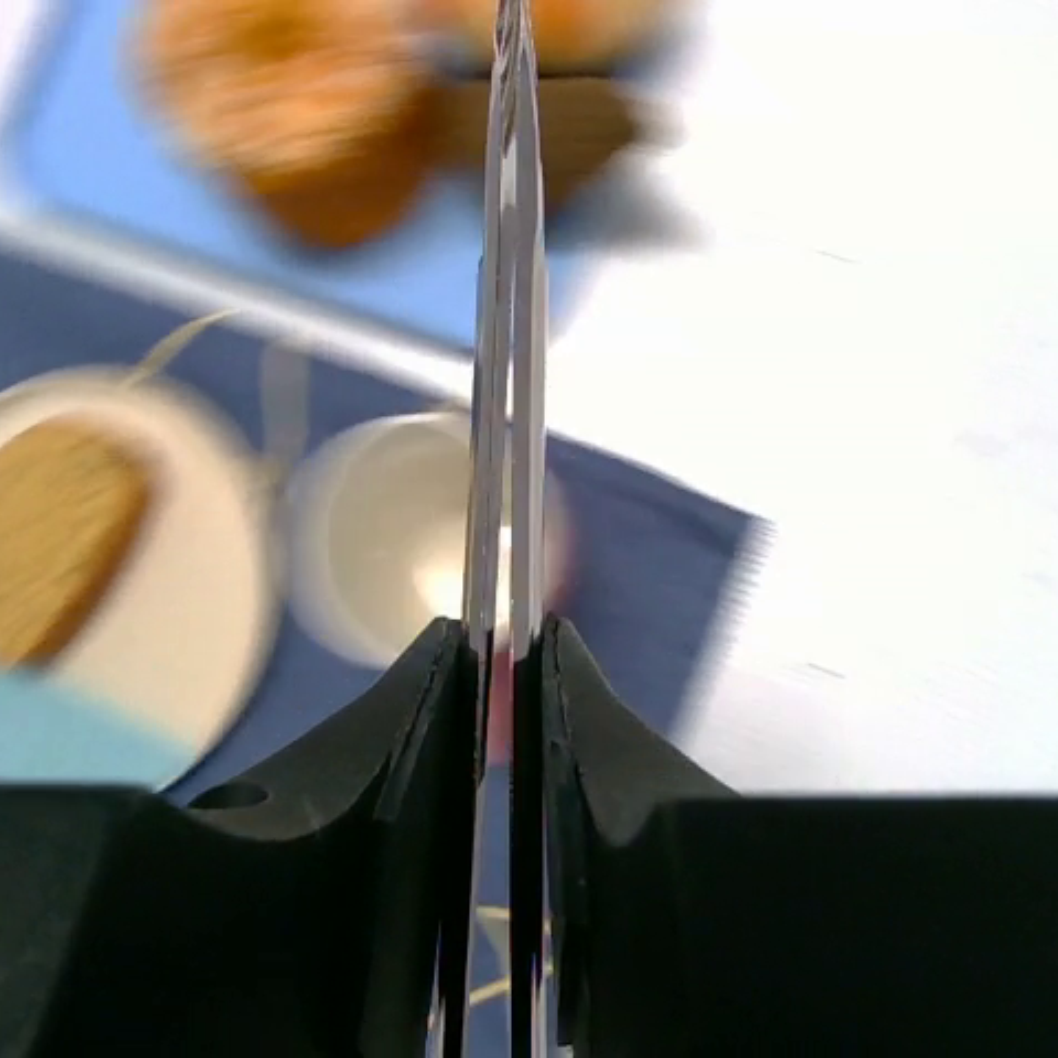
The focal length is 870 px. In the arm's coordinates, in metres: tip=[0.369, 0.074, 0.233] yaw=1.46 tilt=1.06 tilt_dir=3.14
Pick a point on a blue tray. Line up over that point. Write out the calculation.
Blue tray: pixel (82, 144)
Where the gripper would land: (616, 664)
Error right in the image ≈ -0.271 m
Error up in the image ≈ 0.260 m
Image right, in the arm's axes = (cos(yaw), sin(yaw)) = (cos(1.46), sin(1.46)) = (0.111, 0.994)
Image up, in the arm's axes = (-sin(yaw), cos(yaw)) = (-0.994, 0.111)
Move = error right × image right + error up × image up = -0.271 × (0.111, 0.994) + 0.260 × (-0.994, 0.111) = (-0.289, -0.241) m
Goal = tip + move = (0.369, 0.074) + (-0.289, -0.241) = (0.080, -0.167) m
Length of the move = √((-0.289)² + (-0.241)²) = 0.376 m
Lined up already (within 0.02 m)? 0.376 ≥ 0.02, so no
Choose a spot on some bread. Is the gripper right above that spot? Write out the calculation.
Bread: pixel (27, 552)
Where the gripper would land: (616, 664)
Error right in the image ≈ -0.258 m
Error up in the image ≈ 0.045 m
Image right, in the arm's axes = (cos(yaw), sin(yaw)) = (cos(1.46), sin(1.46)) = (0.111, 0.994)
Image up, in the arm's axes = (-sin(yaw), cos(yaw)) = (-0.994, 0.111)
Move = error right × image right + error up × image up = -0.258 × (0.111, 0.994) + 0.045 × (-0.994, 0.111) = (-0.073, -0.251) m
Goal = tip + move = (0.369, 0.074) + (-0.073, -0.251) = (0.296, -0.177) m
Length of the move = √((-0.073)² + (-0.251)²) = 0.261 m
Lined up (within 0.02 m)? 0.261 ≥ 0.02, so no
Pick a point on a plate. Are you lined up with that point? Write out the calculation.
Plate: pixel (155, 677)
Where the gripper would land: (616, 664)
Error right in the image ≈ -0.207 m
Error up in the image ≈ -0.009 m
Image right, in the arm's axes = (cos(yaw), sin(yaw)) = (cos(1.46), sin(1.46)) = (0.111, 0.994)
Image up, in the arm's axes = (-sin(yaw), cos(yaw)) = (-0.994, 0.111)
Move = error right × image right + error up × image up = -0.207 × (0.111, 0.994) + (-0.009) × (-0.994, 0.111) = (-0.014, -0.207) m
Goal = tip + move = (0.369, 0.074) + (-0.014, -0.207) = (0.355, -0.133) m
Length of the move = √((-0.014)² + (-0.207)²) = 0.207 m
Lined up (within 0.02 m)? 0.207 ≥ 0.02, so no
